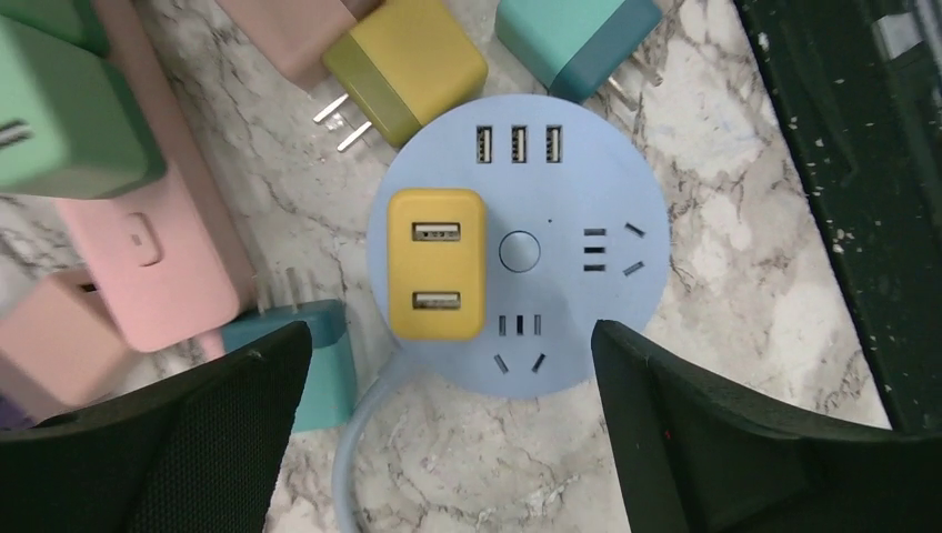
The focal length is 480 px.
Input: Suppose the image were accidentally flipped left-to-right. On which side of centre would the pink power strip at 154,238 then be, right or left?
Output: right
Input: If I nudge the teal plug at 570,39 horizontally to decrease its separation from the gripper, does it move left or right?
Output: left
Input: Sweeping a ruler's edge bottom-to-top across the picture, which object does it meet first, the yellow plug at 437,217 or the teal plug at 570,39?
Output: the yellow plug
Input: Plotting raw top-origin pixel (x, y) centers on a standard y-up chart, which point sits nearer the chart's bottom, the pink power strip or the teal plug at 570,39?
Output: the teal plug
